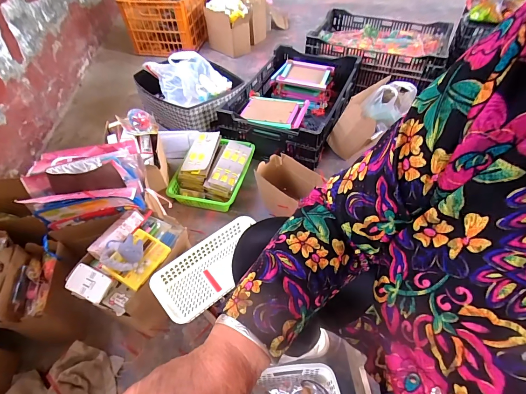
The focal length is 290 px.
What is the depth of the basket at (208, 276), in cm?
65.0
